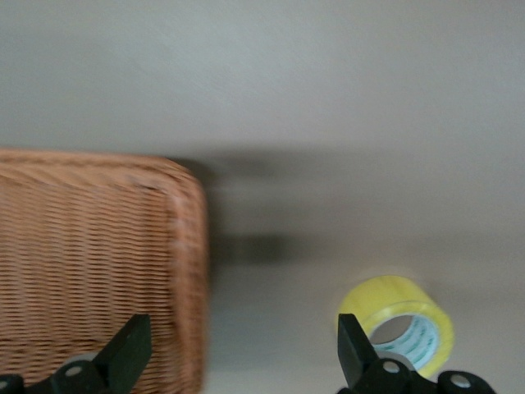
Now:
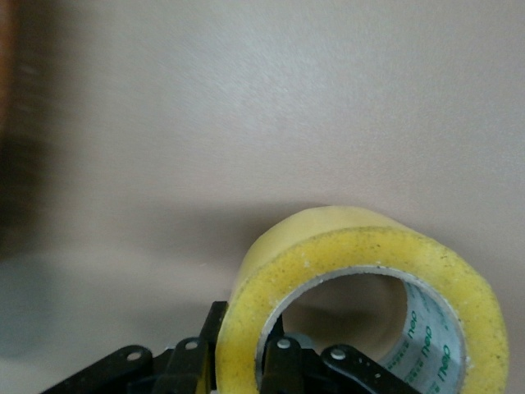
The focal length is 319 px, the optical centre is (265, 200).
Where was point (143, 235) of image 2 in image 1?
[267, 298]
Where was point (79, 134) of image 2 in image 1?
[225, 256]
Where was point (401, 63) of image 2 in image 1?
[388, 190]
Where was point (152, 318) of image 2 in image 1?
[278, 336]
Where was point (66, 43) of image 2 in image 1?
[211, 213]
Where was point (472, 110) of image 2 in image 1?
[425, 205]
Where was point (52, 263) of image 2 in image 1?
[219, 323]
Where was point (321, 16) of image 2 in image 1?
[347, 175]
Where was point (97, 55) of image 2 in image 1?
[229, 215]
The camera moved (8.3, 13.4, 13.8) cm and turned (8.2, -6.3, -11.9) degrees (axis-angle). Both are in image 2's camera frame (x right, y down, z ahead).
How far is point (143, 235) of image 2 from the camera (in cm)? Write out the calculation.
Same point in image 1: (267, 298)
Lens distortion: small
With the camera's turn undone = (267, 298) rotated by (-8.2, 6.3, 11.9) degrees = (277, 353)
Parallax in x = 277 − 143 = 134 px
Pixels from centre = 277 − 265 = 12 px
Depth = (focal length × move right − pixels from centre × move ahead) ÷ parallax = (319 × 8.3 − 12 × 13.8) ÷ 134 = (2647.7 − 165.6) ÷ 134 = 2482.1 ÷ 134 = 18.5 cm
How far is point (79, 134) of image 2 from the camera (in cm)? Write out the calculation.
Same point in image 1: (225, 256)
Lens distortion: small
With the camera's turn undone = (225, 256) rotated by (-8.2, 6.3, 11.9) degrees = (244, 297)
Parallax in x = 244 − 79 = 165 px
Pixels from centre = 244 − 265 = -21 px
Depth = (focal length × move right − pixels from centre × move ahead) ÷ parallax = (319 × 8.3 − (-21) × 13.8) ÷ 165 = (2647.7 − (-289.8)) ÷ 165 = 2937.5 ÷ 165 = 17.8 cm
